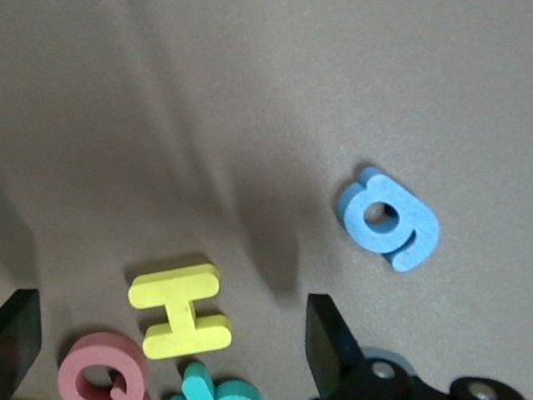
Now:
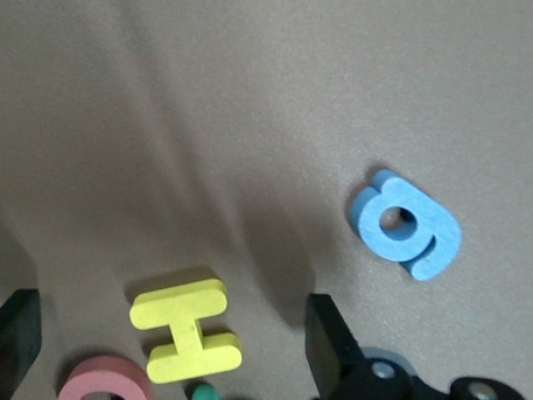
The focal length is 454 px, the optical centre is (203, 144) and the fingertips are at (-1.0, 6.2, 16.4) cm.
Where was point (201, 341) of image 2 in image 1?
[194, 321]
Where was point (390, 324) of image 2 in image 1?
[371, 312]
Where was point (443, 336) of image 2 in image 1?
[421, 324]
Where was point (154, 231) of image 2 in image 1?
[153, 217]
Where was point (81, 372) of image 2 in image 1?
[81, 346]
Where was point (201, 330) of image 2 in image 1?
[194, 311]
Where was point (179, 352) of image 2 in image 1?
[173, 331]
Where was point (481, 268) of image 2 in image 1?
[458, 262]
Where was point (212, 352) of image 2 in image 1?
[204, 332]
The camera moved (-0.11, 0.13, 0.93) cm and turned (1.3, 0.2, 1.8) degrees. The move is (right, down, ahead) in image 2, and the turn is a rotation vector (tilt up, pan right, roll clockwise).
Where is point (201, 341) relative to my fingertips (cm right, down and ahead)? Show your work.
Match in image 1: (194, 321)
Lens distortion: small
Corrected for the turn = (194, 321) rotated by (-1.3, -0.2, -1.8) degrees = (198, 333)
Shift in y = 333 - 341 = -8 px, too small to triangulate
Depth by eye ≈ 14.6 cm
Right of the camera = (x - centre x) · depth / focal length = (201 - 203) · 14.6 / 454 = -0.1 cm
Down from the camera = (y - centre y) · depth / focal length = (341 - 144) · 14.6 / 454 = 6.3 cm
From the fingertips = (right, down, depth) - fingertips = (-0.1, 6.3, 14.6) - (-1.0, 6.2, 16.4) = (0.9, 0.1, -1.8) cm
Would closing now pinch that exact spot? yes
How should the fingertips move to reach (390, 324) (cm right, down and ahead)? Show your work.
Match in image 1: (371, 312)
Lens distortion: small
Corrected for the turn = (371, 312) rotated by (-1.3, -0.2, -1.8) degrees = (376, 318)
Shift in x = 376 - 390 = -14 px
Pixels from centre = 376 - 203 = 173 px
Depth = (focal length · move right - pixels from centre · move ahead) / shift = (454 · (-0.11) - 173 · 0.93) / (-14) = (-49.94 - 160.89) / (-14) = -210.83 / (-14) = 15.1 cm
Right of the camera = (x - centre x) · depth / focal length = (390 - 203) · 15.1 / 454 = 6.2 cm
Down from the camera = (y - centre y) · depth / focal length = (324 - 144) · 15.1 / 454 = 6.0 cm
From the fingertips = (right, down, depth) - fingertips = (6.2, 6.0, 15.1) - (-1.0, 6.2, 16.4) = (7.2, -0.2, -1.3) cm
Would closing now pinch that exact spot? no
